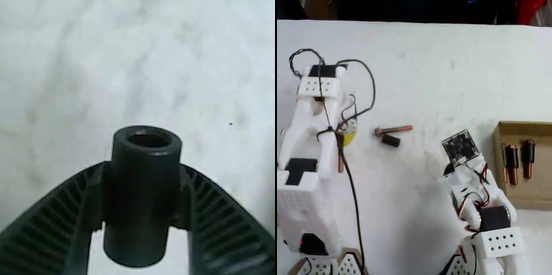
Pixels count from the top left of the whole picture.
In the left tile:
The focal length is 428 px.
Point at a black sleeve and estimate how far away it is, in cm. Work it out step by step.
Position in the image: (143, 194)
Endpoints: (138, 267), (143, 126)
Span in the image = sqrt((143 - 138)^2 + (267 - 126)^2) = 141 px
Actual span: about 4.1 cm
Distance from the camera = focal length * actual span / span in the image = 428 * 4.1 / 141 = 12.4 cm
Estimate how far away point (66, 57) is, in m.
0.183
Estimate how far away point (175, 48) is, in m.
0.196
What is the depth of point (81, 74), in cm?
18.3
